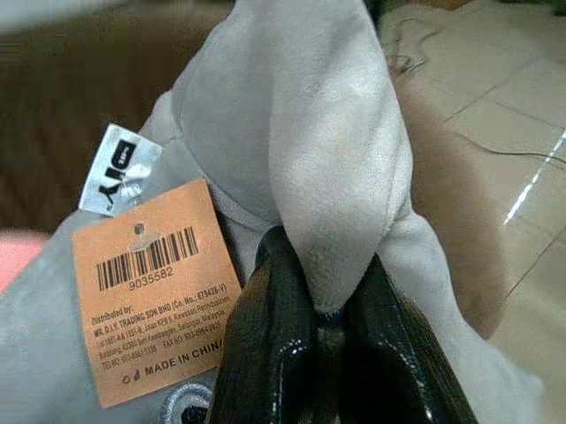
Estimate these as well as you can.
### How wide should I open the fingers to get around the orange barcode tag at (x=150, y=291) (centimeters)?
4.8 cm

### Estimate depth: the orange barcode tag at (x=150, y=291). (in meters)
0.107 m

